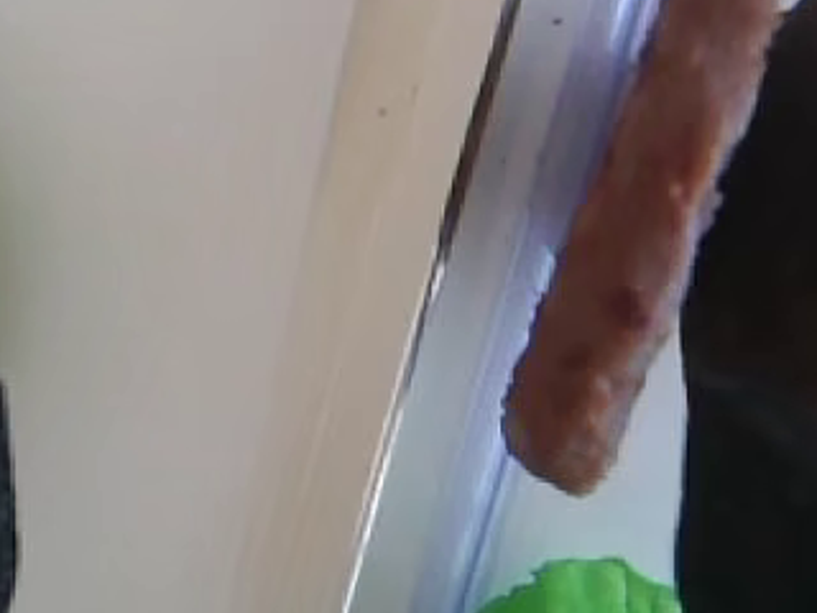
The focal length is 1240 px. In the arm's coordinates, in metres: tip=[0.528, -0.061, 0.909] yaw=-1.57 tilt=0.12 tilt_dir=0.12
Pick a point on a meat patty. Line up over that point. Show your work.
Meat patty: pixel (606, 310)
Going straight down, the gripper lands at: (350, 167)
Error right in the image ≈ 0.032 m
Error up in the image ≈ 0.004 m
Image right, in the arm's axes = (cos(yaw), sin(yaw)) = (cos(-1.57), sin(-1.57)) = (0.001, -1.000)
Image up, in the arm's axes = (-sin(yaw), cos(yaw)) = (1.000, 0.001)
Move = error right × image right + error up × image up = 0.032 × (0.001, -1.000) + 0.004 × (1.000, 0.001) = (0.004, -0.032) m
Goal = tip + move = (0.528, -0.061) + (0.004, -0.032) = (0.532, -0.093) m
Distance to move = √(0.004² + (-0.032)²) = 0.032 m
Already lined up (within 0.02 m)? 0.032 ≥ 0.02, so no
